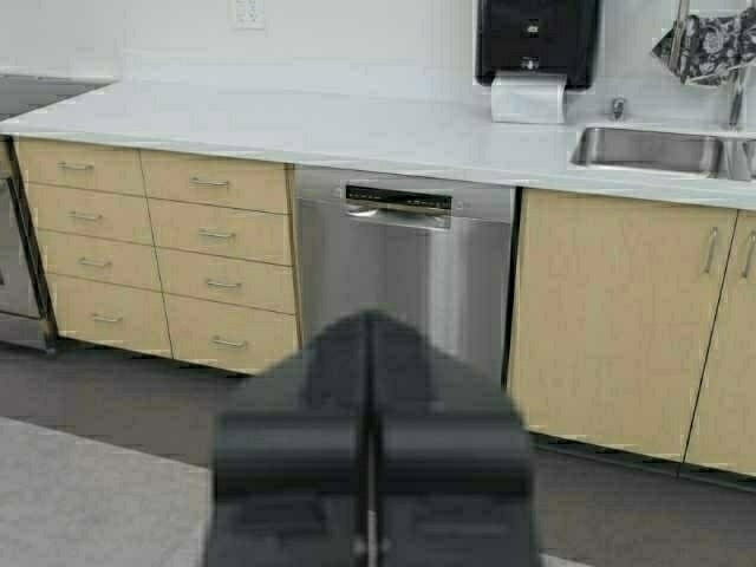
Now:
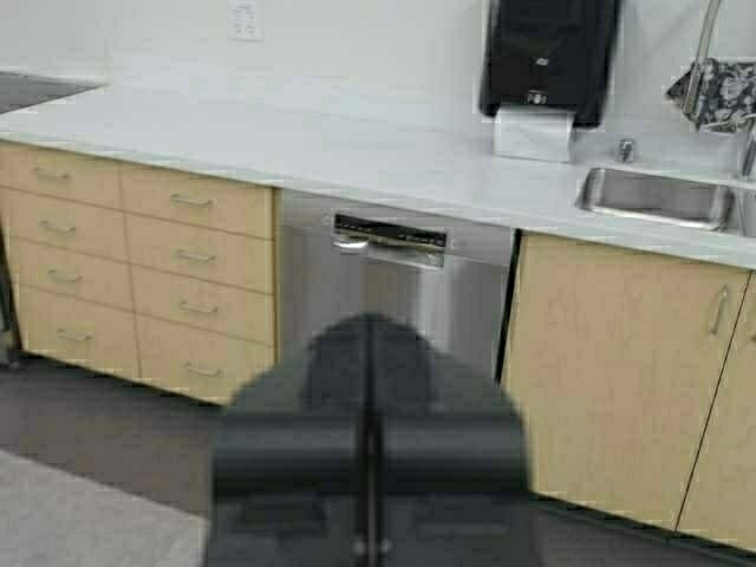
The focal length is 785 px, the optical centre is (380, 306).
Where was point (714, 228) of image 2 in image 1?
[705, 177]
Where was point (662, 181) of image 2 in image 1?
[653, 135]
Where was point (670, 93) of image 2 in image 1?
[655, 51]
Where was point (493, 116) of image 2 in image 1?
[489, 84]
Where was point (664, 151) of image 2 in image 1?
[654, 107]
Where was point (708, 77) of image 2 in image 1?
[690, 33]
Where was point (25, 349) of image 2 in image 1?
[62, 334]
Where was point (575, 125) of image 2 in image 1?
[567, 88]
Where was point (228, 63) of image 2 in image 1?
[234, 51]
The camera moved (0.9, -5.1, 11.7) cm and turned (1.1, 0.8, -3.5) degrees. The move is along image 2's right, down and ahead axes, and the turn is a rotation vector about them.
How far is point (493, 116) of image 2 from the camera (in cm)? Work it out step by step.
Match in image 1: (489, 84)
Lens distortion: small
Without the rotation = (489, 84) rotated by (-1.1, -0.8, 3.5) degrees = (490, 107)
Parallax in y = 107 - 116 = -9 px, too small to triangulate
Depth ≈ 187.4 cm
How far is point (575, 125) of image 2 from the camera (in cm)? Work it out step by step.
Match in image 1: (567, 88)
Lens distortion: small
Without the rotation = (567, 88) rotated by (-1.1, -0.8, 3.5) degrees = (567, 116)
Parallax in y = 116 - 125 = -9 px, too small to triangulate
Depth ≈ 182.1 cm
